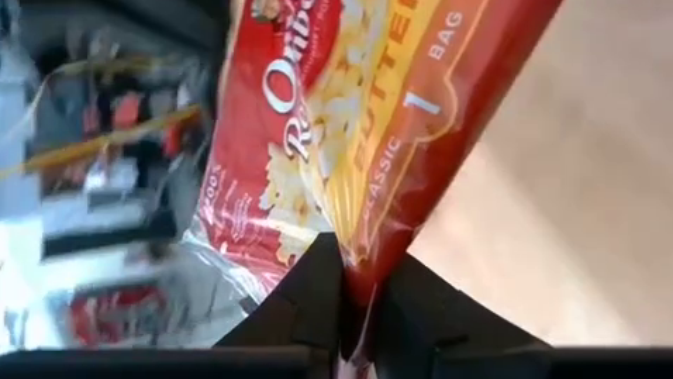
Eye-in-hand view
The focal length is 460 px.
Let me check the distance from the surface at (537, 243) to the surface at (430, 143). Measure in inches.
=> Approximately 5.6 inches.
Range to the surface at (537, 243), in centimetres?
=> Approximately 19.2 centimetres.
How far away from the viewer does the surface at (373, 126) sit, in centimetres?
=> Approximately 7.8 centimetres.
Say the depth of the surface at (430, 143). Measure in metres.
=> Approximately 0.071 metres.
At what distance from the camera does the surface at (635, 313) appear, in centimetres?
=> Approximately 16.0 centimetres.
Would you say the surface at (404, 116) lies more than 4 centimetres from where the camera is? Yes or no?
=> Yes.
